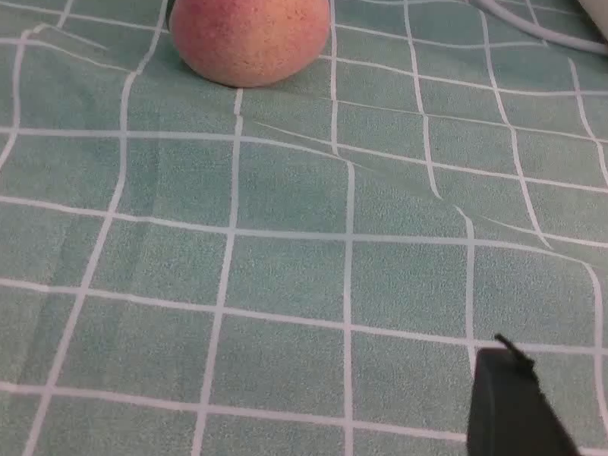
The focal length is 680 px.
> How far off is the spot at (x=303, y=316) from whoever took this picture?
About 246 millimetres
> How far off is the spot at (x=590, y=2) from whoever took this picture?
About 438 millimetres
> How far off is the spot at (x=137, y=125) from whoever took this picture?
About 279 millimetres
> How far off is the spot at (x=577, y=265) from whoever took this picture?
About 267 millimetres
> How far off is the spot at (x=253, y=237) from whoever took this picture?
About 266 millimetres
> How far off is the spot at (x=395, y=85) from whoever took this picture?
About 368 millimetres
